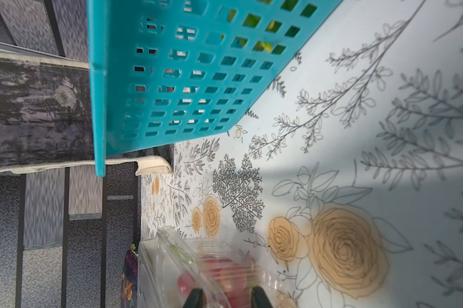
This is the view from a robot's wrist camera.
Input: Distance and direction, both horizontal and vertical, from the gripper's aim to the teal basket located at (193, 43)? Use a full sentence.
Output: To aim the arm at the teal basket, jog it 0.6 inches left and 3.7 inches up.
Input: Teleop check — nudging the hand 0.9 inches forward, would it still be short of the teal basket?
Output: yes
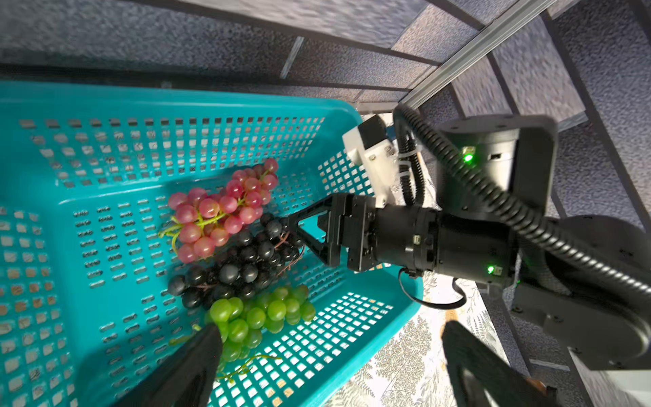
Input: Distance and direction, both horizontal and vertical, from the gripper's aim to the teal basket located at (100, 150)? Use a full sentence.
Output: To aim the arm at the teal basket, jog it 7.4 inches left and 1.5 inches up.
Input: Teleop check — nudging the hand 9 inches forward, would it still be short of the teal basket?
Output: no
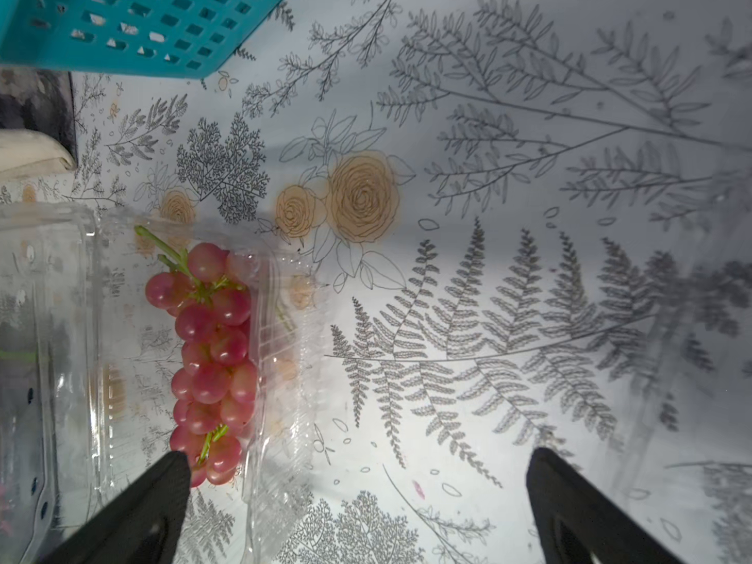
Input: Distance and direction, both horizontal and vertical, from the gripper's aim to the teal basket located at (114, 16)? Use a full sentence.
Output: To aim the arm at the teal basket, jog it 3.9 inches left and 4.4 inches up.
Input: Teleop check — nudging the hand 7 inches forward, would it still be short of the teal basket?
Output: no
